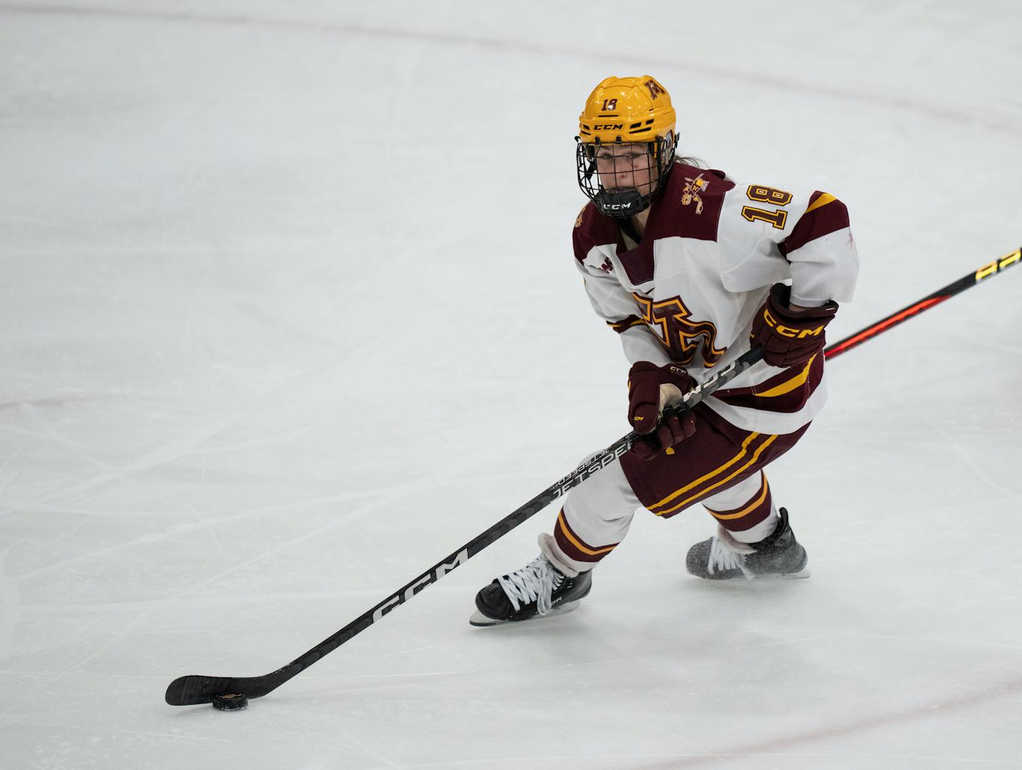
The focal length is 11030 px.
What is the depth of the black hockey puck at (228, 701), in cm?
2568.0
